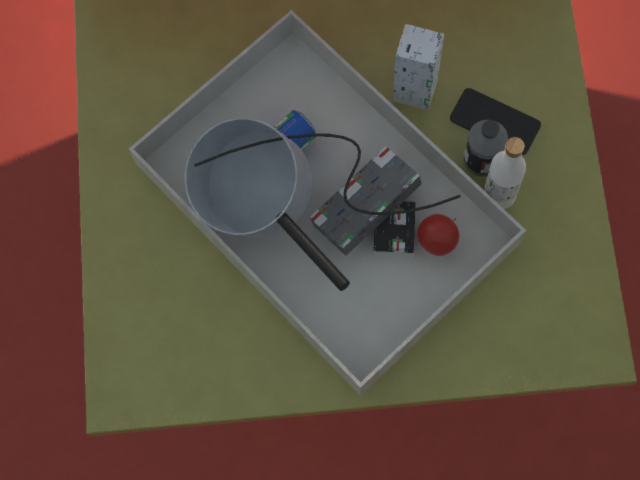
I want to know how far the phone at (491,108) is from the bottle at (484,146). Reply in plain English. The distance separating the phone at (491,108) and the bottle at (484,146) is roughly 0.16m.
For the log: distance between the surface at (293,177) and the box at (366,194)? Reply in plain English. The actual distance between the surface at (293,177) and the box at (366,194) is close to 0.13m.
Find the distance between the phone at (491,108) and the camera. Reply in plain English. Seen from the camera, the phone at (491,108) lies at a depth of 2.23m.
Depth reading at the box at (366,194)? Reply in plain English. In this image, the depth of the box at (366,194) is roughly 2.13m.
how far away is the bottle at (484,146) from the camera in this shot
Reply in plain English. The camera is separated from the bottle at (484,146) by 2.09m.
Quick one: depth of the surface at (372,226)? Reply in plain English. The distance from the camera to the surface at (372,226) is 2.13m.
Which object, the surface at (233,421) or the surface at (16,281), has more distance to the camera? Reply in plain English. Given the surface at (233,421) and the surface at (16,281), the farther one from the lens is the surface at (16,281).
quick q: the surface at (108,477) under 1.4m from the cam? no
